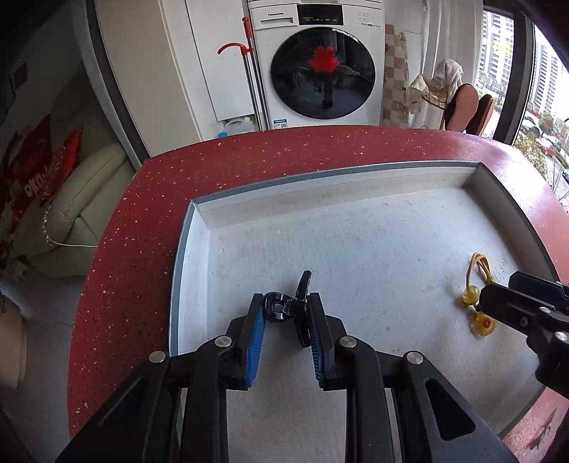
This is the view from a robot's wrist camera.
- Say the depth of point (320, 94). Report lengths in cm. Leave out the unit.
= 85.6
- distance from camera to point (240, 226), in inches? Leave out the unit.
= 6.8
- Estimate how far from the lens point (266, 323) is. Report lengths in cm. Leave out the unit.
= 12.7
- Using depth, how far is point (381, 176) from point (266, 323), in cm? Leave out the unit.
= 13.9
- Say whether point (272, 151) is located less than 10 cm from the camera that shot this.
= Nope.
